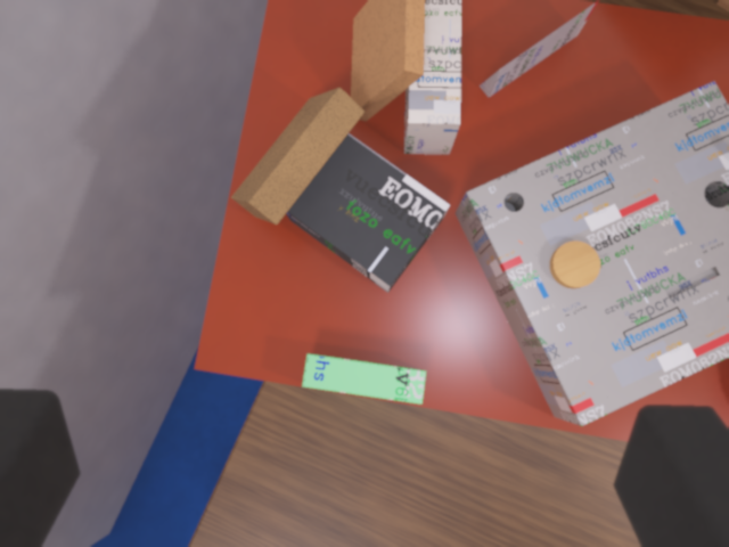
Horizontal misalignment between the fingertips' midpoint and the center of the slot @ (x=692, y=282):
225 mm
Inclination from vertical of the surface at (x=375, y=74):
26 degrees
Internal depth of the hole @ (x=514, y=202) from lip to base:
27 mm
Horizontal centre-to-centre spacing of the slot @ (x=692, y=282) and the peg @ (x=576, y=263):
80 mm
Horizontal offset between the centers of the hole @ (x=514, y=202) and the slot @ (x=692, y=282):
130 mm
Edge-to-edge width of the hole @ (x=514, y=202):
14 mm
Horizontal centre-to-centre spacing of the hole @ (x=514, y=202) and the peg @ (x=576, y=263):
58 mm
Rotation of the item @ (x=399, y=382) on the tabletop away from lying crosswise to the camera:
8 degrees
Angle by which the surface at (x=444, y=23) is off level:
0 degrees
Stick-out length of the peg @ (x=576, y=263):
9 mm
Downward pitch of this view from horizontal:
82 degrees
